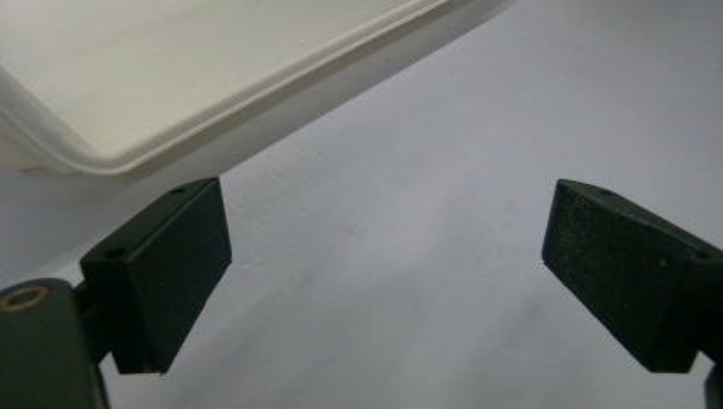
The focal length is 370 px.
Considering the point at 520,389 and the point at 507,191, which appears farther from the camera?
the point at 507,191

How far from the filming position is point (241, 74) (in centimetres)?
18.5

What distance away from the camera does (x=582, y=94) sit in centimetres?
18.7

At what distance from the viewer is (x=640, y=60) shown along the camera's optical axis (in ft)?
0.669

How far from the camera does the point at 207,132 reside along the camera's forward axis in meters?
0.164

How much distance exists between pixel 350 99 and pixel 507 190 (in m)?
0.083

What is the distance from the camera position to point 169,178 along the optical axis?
15.1 centimetres

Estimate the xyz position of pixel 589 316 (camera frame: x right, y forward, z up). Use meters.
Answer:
(0.080, 0.129, -0.039)

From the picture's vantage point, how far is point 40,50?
18.8 centimetres

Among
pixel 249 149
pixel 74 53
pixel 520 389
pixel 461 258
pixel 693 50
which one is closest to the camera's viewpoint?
pixel 520 389

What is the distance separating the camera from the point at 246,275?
0.132 meters

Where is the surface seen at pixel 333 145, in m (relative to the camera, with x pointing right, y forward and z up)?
(-0.013, 0.164, 0.026)

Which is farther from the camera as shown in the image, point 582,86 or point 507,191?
point 582,86

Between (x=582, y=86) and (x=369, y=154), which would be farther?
(x=582, y=86)

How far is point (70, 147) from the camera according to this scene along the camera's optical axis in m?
0.145

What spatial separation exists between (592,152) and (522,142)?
0.032 meters

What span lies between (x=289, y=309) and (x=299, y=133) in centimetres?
7.9

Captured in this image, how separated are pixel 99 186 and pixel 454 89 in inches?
6.48

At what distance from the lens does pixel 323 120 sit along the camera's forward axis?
0.562 feet

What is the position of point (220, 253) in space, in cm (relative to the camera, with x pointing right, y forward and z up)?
(-3.7, 9.7, -1.3)

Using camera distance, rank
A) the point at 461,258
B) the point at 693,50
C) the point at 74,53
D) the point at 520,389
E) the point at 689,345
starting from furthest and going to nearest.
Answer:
the point at 693,50
the point at 74,53
the point at 461,258
the point at 520,389
the point at 689,345

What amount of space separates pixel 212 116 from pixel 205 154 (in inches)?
0.67

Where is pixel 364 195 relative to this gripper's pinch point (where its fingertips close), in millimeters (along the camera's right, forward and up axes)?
(-4, 43, -1)

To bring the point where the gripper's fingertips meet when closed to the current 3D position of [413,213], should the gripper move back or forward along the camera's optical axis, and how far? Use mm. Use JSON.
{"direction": "forward", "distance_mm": 40}

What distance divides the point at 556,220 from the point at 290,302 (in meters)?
0.086

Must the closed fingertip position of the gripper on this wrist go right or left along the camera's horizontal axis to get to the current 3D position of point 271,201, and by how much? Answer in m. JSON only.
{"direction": "left", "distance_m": 0.040}

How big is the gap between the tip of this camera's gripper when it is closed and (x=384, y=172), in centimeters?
5.0
